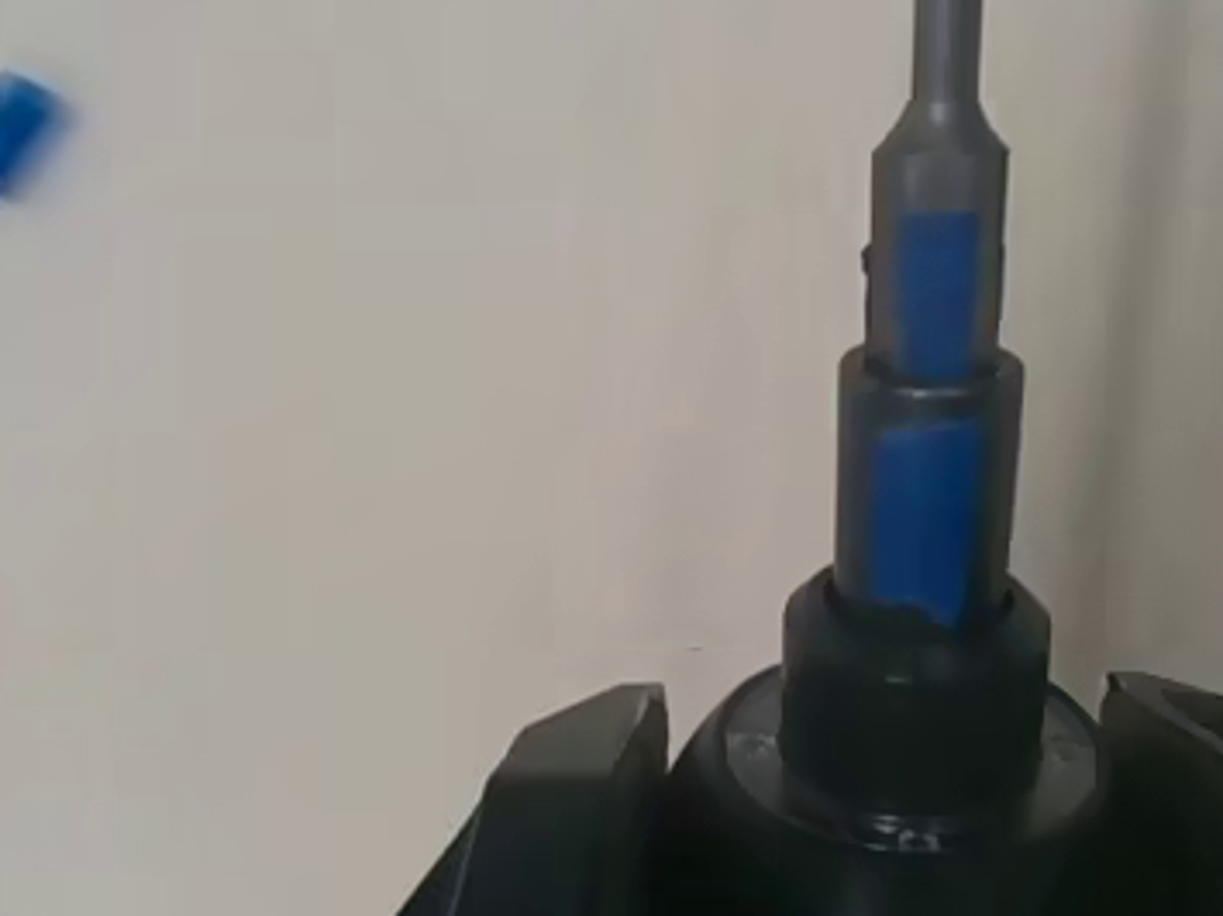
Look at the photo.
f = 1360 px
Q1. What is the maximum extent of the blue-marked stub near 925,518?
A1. 0.4 inches

